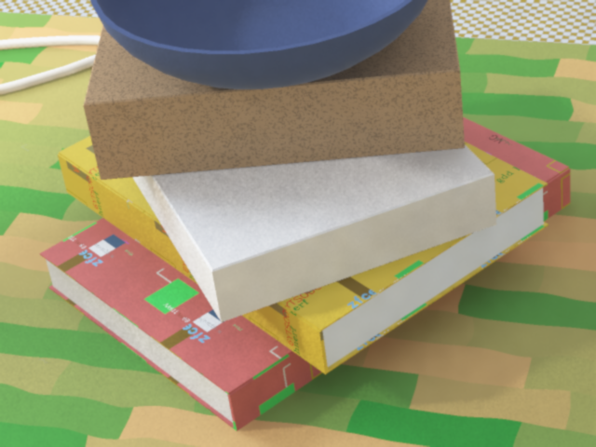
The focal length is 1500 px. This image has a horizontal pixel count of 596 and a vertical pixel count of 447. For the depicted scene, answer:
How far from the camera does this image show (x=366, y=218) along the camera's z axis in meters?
0.732

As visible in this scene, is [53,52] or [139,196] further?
[53,52]

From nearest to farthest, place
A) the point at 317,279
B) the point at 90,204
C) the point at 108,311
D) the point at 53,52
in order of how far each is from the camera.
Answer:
1. the point at 317,279
2. the point at 108,311
3. the point at 90,204
4. the point at 53,52

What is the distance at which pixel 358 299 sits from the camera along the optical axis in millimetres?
733

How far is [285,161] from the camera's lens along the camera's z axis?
0.775 m

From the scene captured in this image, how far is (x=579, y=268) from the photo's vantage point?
817 millimetres

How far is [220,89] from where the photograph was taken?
75.2 centimetres

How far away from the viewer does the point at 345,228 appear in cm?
73.0

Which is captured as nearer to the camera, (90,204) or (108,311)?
(108,311)

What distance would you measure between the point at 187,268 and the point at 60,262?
0.079 meters

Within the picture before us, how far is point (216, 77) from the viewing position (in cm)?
70.4

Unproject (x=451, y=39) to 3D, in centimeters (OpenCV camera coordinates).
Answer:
(7.8, -9.4, 76.6)

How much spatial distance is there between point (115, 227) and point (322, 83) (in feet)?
0.570

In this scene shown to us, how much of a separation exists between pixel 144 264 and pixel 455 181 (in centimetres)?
18.4

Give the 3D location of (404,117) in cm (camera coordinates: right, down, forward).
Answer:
(5.4, -5.3, 75.8)

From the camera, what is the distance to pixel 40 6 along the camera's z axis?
107.38 inches

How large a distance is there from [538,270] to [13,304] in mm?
294

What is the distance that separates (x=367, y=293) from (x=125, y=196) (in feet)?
0.546

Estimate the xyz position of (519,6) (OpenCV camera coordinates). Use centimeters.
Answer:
(37.2, -36.5, 252.5)

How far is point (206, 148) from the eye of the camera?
2.529ft

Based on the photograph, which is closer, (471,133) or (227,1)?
(227,1)

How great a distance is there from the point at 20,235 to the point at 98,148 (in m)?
0.153

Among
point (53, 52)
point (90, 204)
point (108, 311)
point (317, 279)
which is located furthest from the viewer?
point (53, 52)
